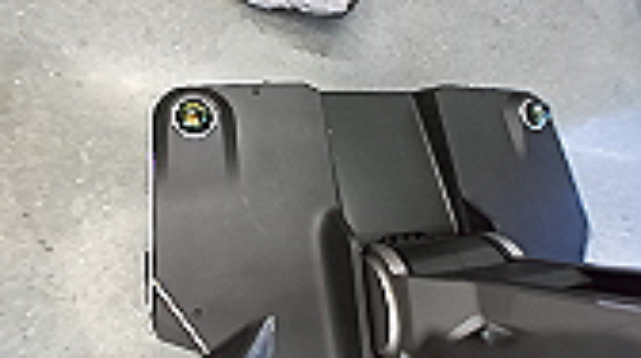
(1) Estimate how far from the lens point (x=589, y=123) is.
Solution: 105.0 cm
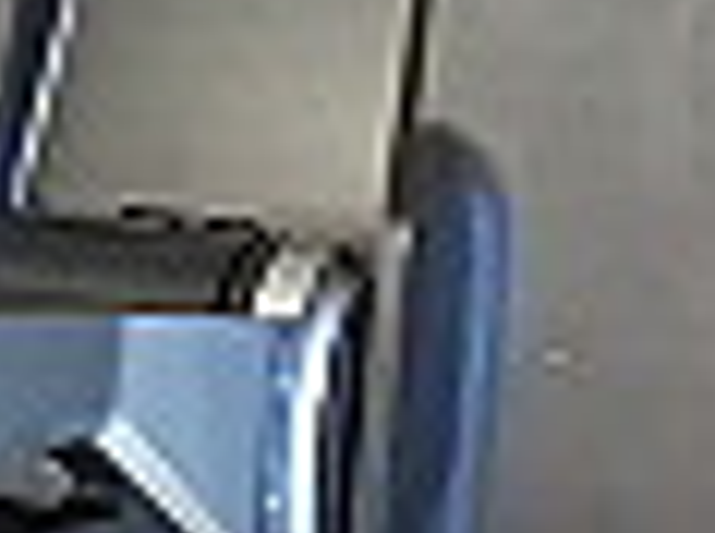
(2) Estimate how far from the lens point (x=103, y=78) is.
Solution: 50.1 cm
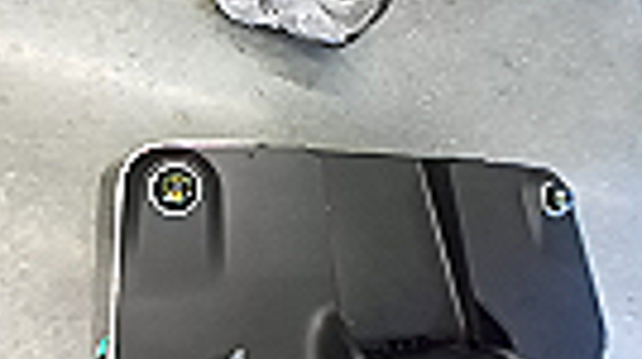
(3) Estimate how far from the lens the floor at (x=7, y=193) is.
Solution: 63.4 cm
